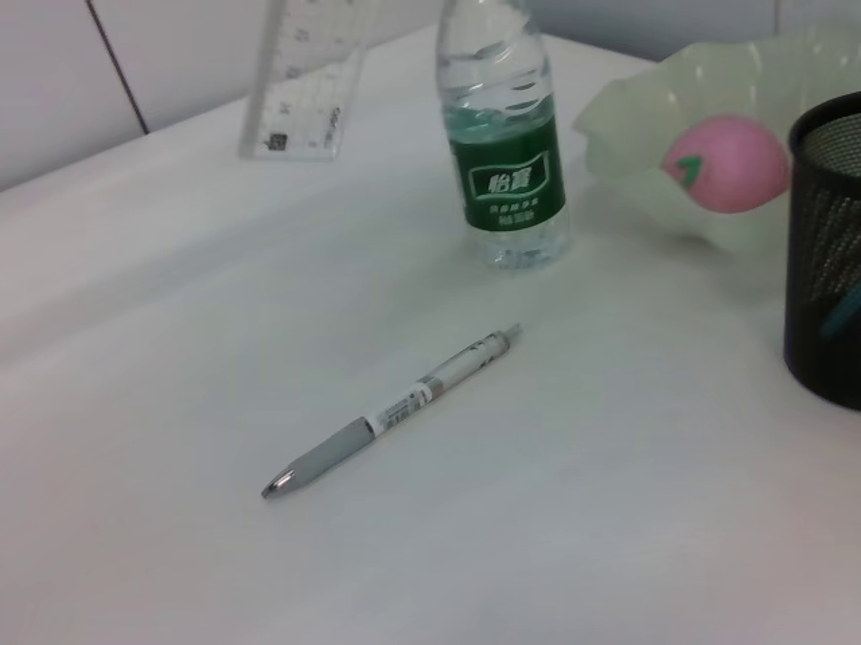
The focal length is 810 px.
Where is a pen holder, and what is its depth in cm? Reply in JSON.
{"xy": [828, 257], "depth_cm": 30.2}
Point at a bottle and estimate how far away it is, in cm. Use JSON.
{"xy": [505, 135], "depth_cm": 42.0}
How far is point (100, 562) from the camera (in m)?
0.354
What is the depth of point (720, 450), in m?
0.330
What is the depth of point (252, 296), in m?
0.514
